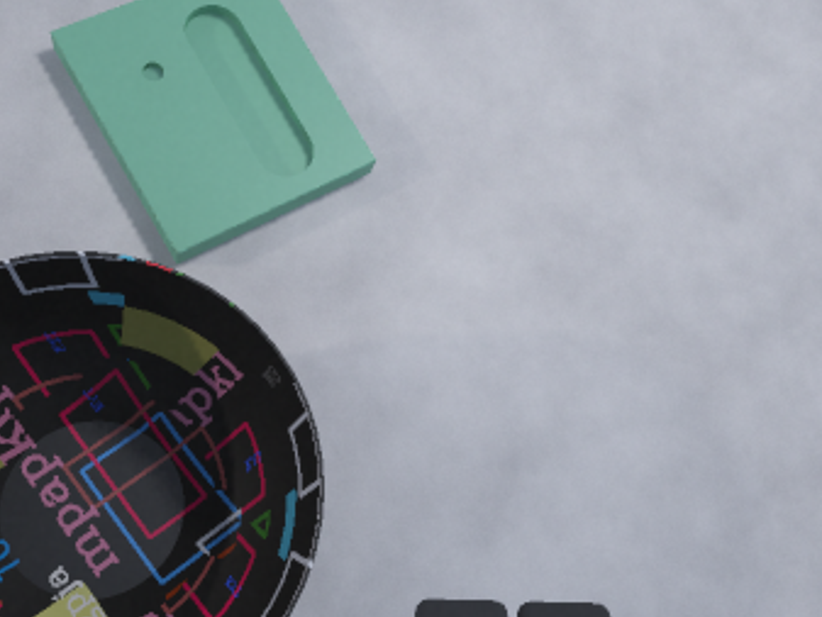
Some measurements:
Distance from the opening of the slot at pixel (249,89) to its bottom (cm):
0.6
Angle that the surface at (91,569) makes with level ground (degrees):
0
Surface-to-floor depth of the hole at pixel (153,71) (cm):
0.4
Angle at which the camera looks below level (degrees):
69
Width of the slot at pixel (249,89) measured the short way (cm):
2.5
